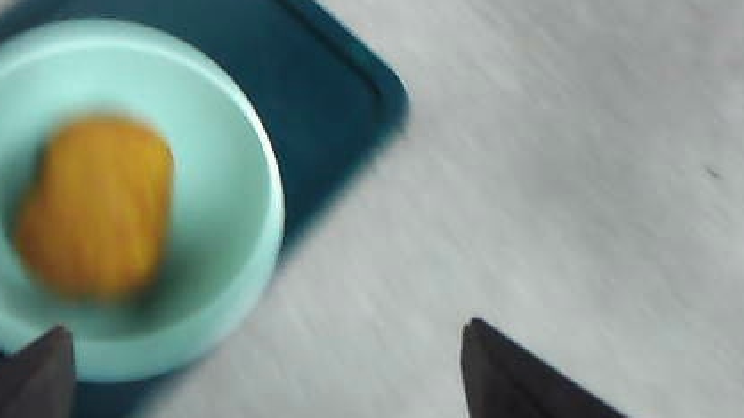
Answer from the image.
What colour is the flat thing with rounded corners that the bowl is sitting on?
Dark teal blue
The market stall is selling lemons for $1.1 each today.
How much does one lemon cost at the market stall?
$1.1
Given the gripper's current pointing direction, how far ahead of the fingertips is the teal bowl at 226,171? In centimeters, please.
18.9 centimeters
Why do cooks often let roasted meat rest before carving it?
Resting helps the meat hold on to its juices when it is cut.
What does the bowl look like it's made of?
Smooth plastic or ceramic
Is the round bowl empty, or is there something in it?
It has a single lumpy item in it.
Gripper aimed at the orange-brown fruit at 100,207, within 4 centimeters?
no
